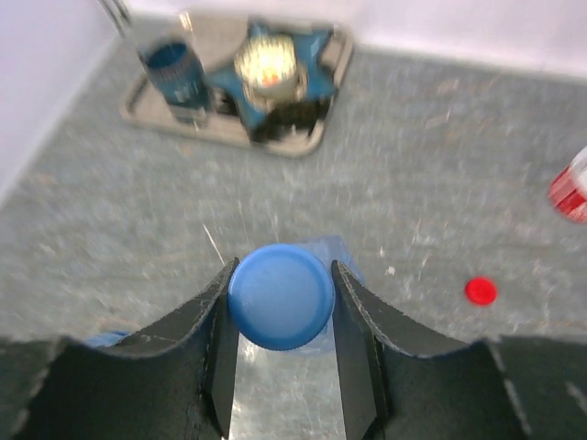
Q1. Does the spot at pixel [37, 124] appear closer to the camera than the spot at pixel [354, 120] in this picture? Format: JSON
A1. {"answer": false}

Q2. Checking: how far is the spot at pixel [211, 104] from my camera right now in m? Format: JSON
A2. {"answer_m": 0.581}

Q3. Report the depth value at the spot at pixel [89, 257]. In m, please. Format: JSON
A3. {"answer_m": 0.503}

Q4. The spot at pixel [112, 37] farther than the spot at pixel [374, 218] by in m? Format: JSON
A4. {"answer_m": 0.248}

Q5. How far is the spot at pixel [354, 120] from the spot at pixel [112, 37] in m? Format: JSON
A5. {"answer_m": 0.534}

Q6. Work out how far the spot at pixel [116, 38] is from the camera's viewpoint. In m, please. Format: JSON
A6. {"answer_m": 0.695}

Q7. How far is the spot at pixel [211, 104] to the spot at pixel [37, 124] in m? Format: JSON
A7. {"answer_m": 0.322}

